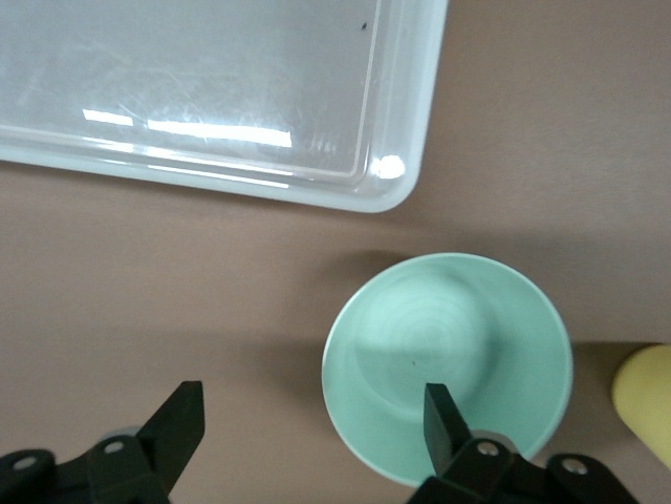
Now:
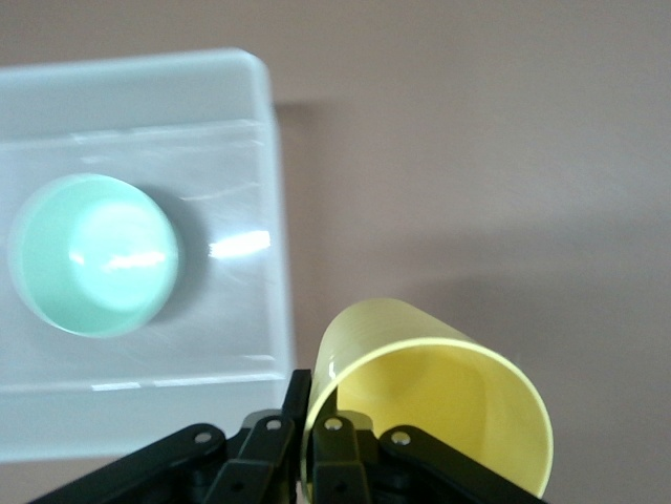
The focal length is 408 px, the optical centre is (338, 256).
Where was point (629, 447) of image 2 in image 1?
out of view
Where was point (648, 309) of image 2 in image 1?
out of view
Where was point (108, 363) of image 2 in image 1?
[81, 105]
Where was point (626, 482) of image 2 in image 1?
out of view
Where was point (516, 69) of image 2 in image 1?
out of view
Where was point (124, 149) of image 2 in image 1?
out of view
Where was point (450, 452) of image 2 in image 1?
on the gripper
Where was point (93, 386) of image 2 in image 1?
[53, 137]
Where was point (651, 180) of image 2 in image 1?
out of view
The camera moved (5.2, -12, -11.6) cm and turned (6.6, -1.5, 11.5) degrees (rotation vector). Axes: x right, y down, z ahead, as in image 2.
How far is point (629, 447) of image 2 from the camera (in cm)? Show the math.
Same point in image 1: out of view, so can't triangulate
Depth ~ 34.4 cm
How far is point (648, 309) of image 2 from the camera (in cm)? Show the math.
Same point in image 1: out of view, so can't triangulate
Depth ~ 34.2 cm
